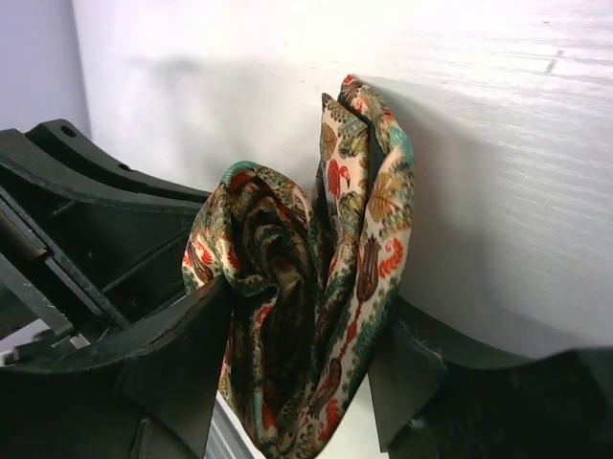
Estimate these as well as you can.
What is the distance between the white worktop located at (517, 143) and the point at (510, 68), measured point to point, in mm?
Estimated: 18 mm.

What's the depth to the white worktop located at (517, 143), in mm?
The camera is 92 mm from the white worktop located at (517, 143).

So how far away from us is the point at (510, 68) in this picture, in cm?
That's 9.0 cm.

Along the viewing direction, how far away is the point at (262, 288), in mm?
Maybe 126 mm.

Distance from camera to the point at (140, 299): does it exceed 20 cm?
nope

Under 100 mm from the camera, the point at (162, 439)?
yep

